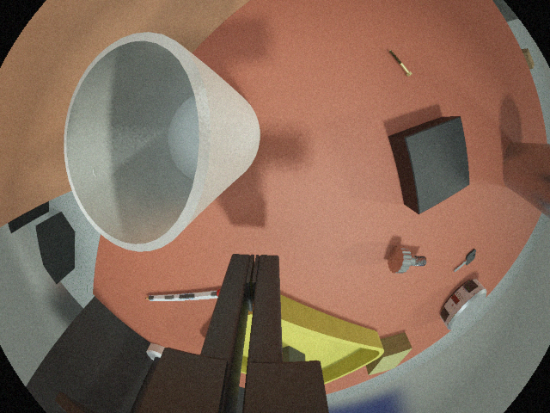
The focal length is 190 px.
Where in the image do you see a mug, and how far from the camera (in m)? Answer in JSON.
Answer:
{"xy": [153, 140], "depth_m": 0.105}

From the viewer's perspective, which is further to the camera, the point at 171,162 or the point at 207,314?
the point at 207,314

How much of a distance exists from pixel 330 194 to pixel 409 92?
0.105m

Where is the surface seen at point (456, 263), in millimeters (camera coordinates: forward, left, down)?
(155, -227, 72)

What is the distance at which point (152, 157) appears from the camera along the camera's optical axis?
0.105 m

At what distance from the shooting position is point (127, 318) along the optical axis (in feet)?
0.753

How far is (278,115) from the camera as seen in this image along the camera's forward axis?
118mm

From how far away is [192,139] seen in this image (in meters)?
0.122

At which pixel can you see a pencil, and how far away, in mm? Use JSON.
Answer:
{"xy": [185, 296], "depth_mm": 174}

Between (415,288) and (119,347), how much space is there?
54.3 cm

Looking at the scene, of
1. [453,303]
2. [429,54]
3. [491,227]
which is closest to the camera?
[429,54]

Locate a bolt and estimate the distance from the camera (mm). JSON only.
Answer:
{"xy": [403, 260], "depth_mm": 128}

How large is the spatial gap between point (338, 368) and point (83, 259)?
8.902 ft

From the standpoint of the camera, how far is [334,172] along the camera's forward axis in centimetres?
13.0

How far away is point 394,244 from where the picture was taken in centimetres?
14.8

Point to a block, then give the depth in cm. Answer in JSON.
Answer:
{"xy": [391, 354], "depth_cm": 17.5}

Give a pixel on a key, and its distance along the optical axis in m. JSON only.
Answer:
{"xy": [467, 259], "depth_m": 0.149}

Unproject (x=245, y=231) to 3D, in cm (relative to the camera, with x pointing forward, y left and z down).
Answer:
(14.9, 2.3, 1.9)

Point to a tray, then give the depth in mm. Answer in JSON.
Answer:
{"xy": [321, 348], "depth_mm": 206}

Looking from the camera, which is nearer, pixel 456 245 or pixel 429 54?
pixel 429 54

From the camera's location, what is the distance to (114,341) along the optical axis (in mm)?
234

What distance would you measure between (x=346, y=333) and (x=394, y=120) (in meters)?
0.210

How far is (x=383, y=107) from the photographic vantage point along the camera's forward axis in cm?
11.0
